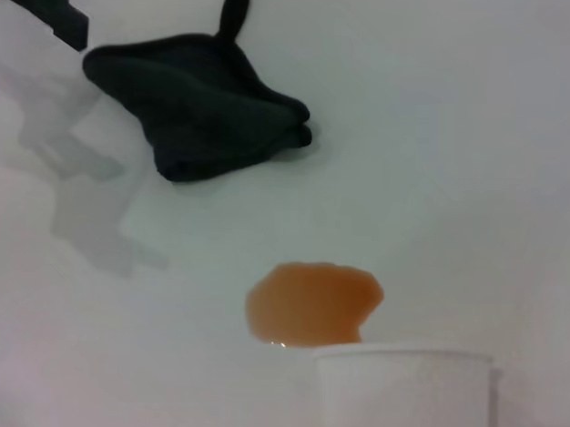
Find out if the rag at (197, 104) is farther than 20 cm from the camera
(yes/no)
Answer "missing" if you can't see it.
=> yes
Along the viewing direction, how far away is the spot at (61, 135)?
=> 35 cm
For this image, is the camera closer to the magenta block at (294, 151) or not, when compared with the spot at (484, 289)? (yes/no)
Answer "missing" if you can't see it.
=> missing
Does this frame include the stain? (yes/no)
=> yes
What's the distance from my viewpoint to the spot at (277, 273)?
=> 28 cm
